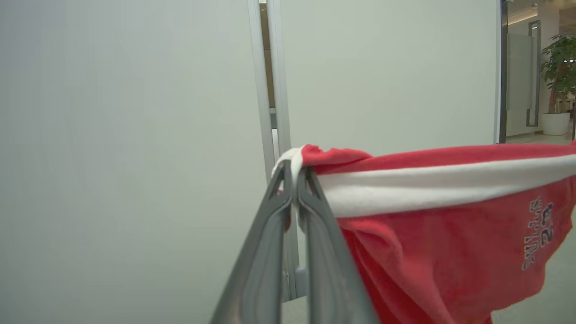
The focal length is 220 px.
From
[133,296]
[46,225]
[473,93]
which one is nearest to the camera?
[46,225]

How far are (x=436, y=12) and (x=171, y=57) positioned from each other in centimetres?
86.3

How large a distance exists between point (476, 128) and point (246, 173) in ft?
3.00

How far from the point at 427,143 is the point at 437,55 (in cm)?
31.3

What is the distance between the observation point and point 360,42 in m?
0.68

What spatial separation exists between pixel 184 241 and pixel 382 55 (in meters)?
0.82

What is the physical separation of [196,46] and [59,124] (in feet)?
1.22

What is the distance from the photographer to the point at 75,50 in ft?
1.58

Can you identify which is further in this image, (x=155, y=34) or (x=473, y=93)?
(x=473, y=93)

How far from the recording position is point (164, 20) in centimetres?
53.2

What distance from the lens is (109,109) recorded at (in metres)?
0.52

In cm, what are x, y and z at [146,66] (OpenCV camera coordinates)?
(-34.7, -21.6, 53.2)

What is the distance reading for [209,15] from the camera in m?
0.56

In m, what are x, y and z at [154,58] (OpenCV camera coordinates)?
(-0.330, -0.239, 0.535)

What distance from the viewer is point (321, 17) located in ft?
2.08

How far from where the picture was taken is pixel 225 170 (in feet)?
2.02

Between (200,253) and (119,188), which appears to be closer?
(119,188)

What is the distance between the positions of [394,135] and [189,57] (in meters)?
0.68

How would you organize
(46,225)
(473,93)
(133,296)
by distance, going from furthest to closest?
(473,93)
(133,296)
(46,225)

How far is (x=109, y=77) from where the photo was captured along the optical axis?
51.1 centimetres

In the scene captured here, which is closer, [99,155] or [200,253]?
[99,155]

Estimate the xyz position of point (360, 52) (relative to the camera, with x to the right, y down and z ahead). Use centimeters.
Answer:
(22.8, -31.7, 67.9)

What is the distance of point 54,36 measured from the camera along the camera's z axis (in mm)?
467
